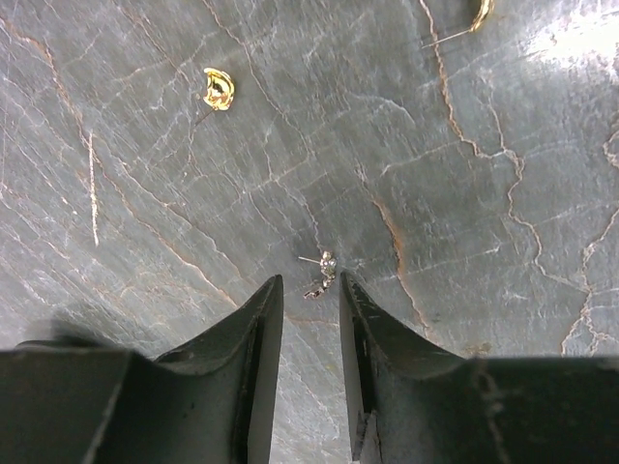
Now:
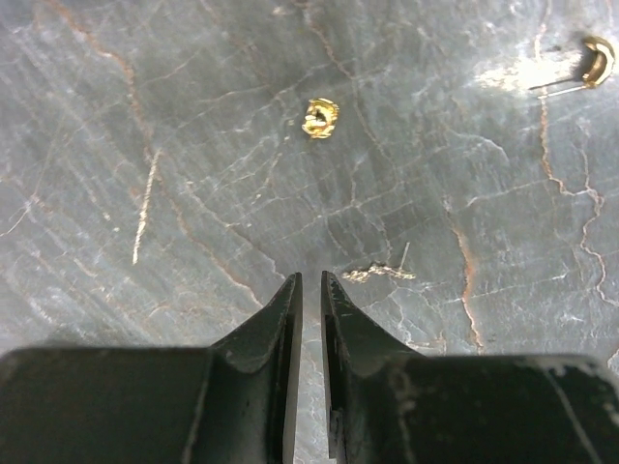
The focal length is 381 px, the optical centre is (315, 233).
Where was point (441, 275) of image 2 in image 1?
[372, 251]
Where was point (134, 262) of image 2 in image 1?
[97, 244]
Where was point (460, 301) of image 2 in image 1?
[396, 278]
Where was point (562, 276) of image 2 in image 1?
[495, 250]
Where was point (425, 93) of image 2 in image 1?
[315, 53]
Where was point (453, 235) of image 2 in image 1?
[374, 207]
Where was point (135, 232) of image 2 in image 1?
[91, 215]
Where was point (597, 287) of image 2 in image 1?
[535, 261]
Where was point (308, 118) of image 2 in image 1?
[209, 90]
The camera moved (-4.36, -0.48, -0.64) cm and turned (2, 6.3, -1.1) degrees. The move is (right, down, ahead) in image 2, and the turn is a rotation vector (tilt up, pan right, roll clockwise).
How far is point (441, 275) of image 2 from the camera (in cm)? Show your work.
Match in image 1: (372, 251)
Lens distortion: small
With the camera's turn undone = (372, 251) rotated by (-2, -6.3, 1.1) degrees = (329, 265)
Shift in x = 329 - 441 = -112 px
Pixels from centre = 329 - 315 = 14 px
Depth = (focal length * move right - pixels from centre * move ahead) / shift = (381 * (-4.36) - 14 * (-0.64)) / (-112) = (-1661.16 - (-8.96)) / (-112) = -1652.2 / (-112) = 14.8 cm
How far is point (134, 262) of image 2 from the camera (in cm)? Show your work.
Match in image 1: (97, 244)
Lens distortion: small
With the camera's turn undone = (97, 244) rotated by (-2, -6.3, 1.1) degrees = (37, 254)
Shift in x = 37 - 134 = -97 px
Pixels from centre = 37 - 315 = -278 px
Depth = (focal length * move right - pixels from centre * move ahead) / shift = (381 * (-4.36) - (-278) * (-0.64)) / (-97) = (-1661.16 - 177.92) / (-97) = -1839.08 / (-97) = 19.0 cm
